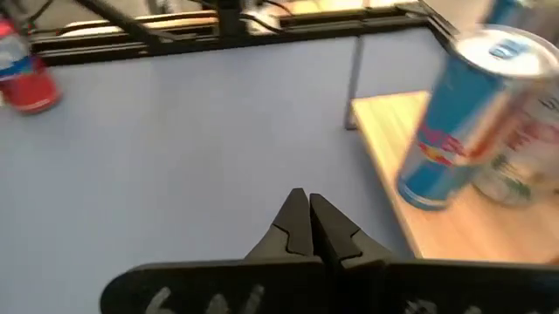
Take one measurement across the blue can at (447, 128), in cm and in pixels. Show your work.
Physical span ≈ 13.8 cm
Edges: (398, 189), (526, 32)
Span in the image = √((526 − 398)² + (189 − 32)²) = 203 px
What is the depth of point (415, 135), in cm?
21.5
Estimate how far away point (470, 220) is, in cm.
23.1
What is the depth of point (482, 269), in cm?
3.7
